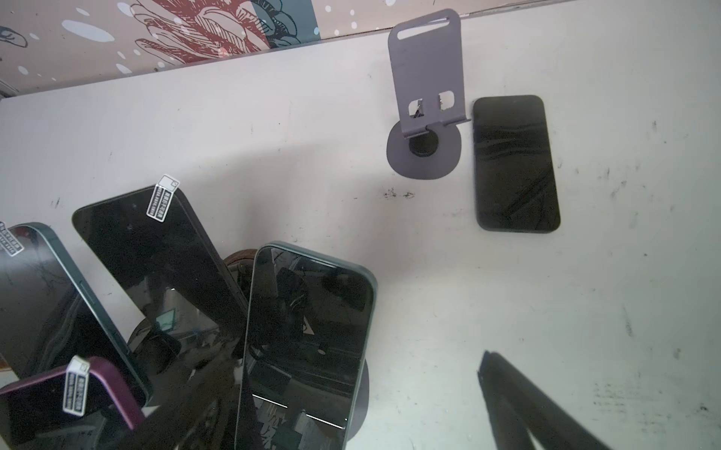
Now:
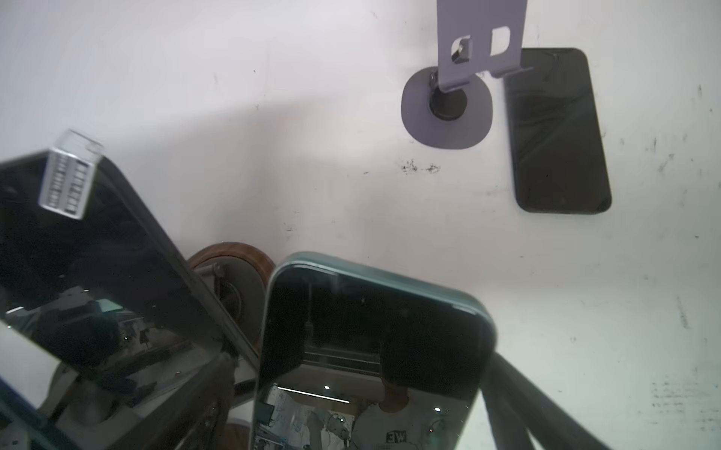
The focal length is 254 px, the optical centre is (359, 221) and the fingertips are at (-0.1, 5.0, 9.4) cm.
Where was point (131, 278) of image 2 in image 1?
[185, 260]
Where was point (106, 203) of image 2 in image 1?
[176, 213]
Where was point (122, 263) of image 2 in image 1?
[181, 250]
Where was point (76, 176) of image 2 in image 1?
[164, 198]
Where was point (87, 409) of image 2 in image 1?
[148, 363]
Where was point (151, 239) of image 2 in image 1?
[198, 235]
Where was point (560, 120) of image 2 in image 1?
[517, 154]
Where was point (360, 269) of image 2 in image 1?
[303, 250]
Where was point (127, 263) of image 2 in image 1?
[184, 250]
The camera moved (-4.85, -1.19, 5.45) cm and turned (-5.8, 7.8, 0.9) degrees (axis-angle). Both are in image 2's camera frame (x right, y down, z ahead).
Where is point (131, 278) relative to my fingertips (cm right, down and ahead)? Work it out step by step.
In image 1: (185, 260)
Lens distortion: small
With the camera's turn undone = (185, 260) rotated by (5.8, -7.8, -0.9) degrees = (132, 240)
Shift in y = 240 - 278 = -38 px
Pixels from centre = 240 - 221 = 19 px
Depth = (focal length * move down - pixels from centre * move ahead) / shift = (254 * (-1.19) - 19 * 5.45) / (-38) = (-302.26 - 103.55) / (-38) = -405.81 / (-38) = 10.7 cm
Right of the camera = (x - centre x) * depth / focal length = (131 - 359) * 10.7 / 254 = -9.6 cm
Down from the camera = (y - centre y) * depth / focal length = (278 - 221) * 10.7 / 254 = 2.4 cm
From the fingertips = (right, down, depth) - fingertips = (-9.6, 2.4, 10.7) - (-0.1, 5.0, 9.4) = (-9.5, -2.6, 1.3) cm
Between the fingers? no
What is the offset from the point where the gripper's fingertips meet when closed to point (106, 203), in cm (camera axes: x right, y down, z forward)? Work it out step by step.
In image 1: (176, 213)
Lens distortion: small, but non-square pixels can throw off triangulation
Depth by eye: about 8.9 cm
Right of the camera = (x - centre x) * depth / focal length = (106 - 359) * 8.9 / 254 = -8.9 cm
Down from the camera = (y - centre y) * depth / focal length = (203 - 221) * 8.9 / 254 = -0.6 cm
From the fingertips = (right, down, depth) - fingertips = (-8.9, -0.6, 8.9) - (-0.1, 5.0, 9.4) = (-8.8, -5.6, -0.5) cm
Between the fingers? no
